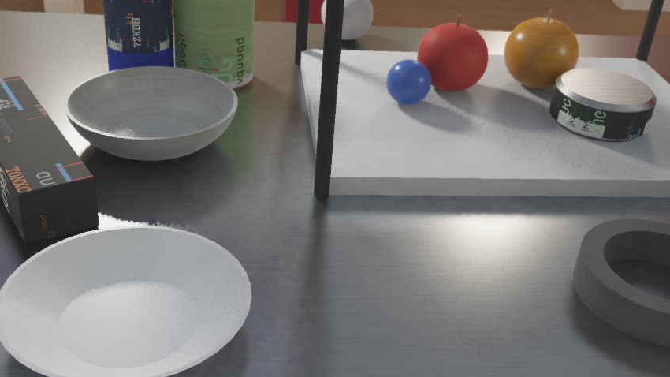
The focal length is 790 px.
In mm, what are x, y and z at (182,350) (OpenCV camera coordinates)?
(-84, 89, 436)

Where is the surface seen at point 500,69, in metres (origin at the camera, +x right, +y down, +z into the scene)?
(0.165, -0.119, 0.794)

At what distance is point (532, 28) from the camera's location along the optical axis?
72.8cm

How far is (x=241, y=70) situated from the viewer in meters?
0.74

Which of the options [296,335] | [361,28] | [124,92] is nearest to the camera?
[296,335]

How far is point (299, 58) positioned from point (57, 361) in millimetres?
462

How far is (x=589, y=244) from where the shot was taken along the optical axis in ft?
1.71

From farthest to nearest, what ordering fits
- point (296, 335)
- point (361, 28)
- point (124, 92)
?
point (361, 28) → point (124, 92) → point (296, 335)

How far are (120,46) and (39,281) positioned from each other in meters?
0.30

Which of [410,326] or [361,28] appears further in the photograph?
[361,28]

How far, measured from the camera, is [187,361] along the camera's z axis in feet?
1.35

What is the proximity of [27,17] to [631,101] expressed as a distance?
631 millimetres

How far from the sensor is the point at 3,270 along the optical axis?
1.621 ft

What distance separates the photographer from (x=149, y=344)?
0.44m

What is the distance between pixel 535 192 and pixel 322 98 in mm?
188

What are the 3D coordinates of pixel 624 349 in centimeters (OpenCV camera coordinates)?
(17.2, 9.5, 47.3)

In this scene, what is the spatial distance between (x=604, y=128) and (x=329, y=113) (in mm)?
253

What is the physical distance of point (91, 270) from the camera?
1.592 feet

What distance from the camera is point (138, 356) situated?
1.418 ft

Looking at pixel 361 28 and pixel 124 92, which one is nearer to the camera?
pixel 124 92

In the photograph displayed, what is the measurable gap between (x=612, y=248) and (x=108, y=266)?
33.3 centimetres

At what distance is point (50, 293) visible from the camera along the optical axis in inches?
18.24

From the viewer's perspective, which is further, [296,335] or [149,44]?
[149,44]
